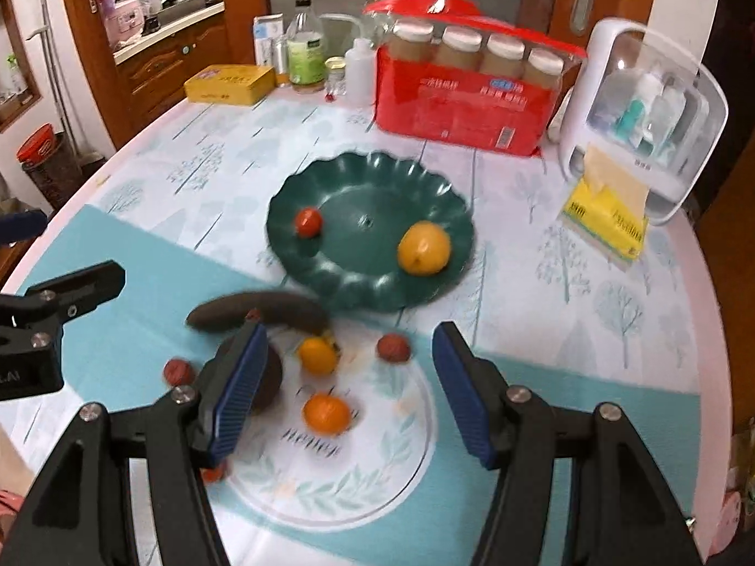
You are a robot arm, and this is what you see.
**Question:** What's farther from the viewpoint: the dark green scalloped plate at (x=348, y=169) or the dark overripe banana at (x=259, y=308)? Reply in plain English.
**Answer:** Out of the dark green scalloped plate at (x=348, y=169) and the dark overripe banana at (x=259, y=308), the one further from the camera is the dark green scalloped plate.

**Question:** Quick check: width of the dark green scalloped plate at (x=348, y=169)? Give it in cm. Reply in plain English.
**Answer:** Edge to edge, the dark green scalloped plate at (x=348, y=169) spans 24.0 cm.

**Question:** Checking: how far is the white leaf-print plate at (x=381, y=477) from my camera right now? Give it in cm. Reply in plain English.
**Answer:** The white leaf-print plate at (x=381, y=477) is at a depth of 23.2 cm.

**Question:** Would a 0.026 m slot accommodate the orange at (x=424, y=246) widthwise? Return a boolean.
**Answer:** False

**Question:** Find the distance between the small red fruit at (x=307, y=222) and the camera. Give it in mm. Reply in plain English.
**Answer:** From the lens, the small red fruit at (x=307, y=222) is about 374 mm away.

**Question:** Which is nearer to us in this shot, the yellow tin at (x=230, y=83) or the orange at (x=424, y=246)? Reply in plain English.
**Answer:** In the depth comparison of the yellow tin at (x=230, y=83) and the orange at (x=424, y=246), the closer one is the orange.

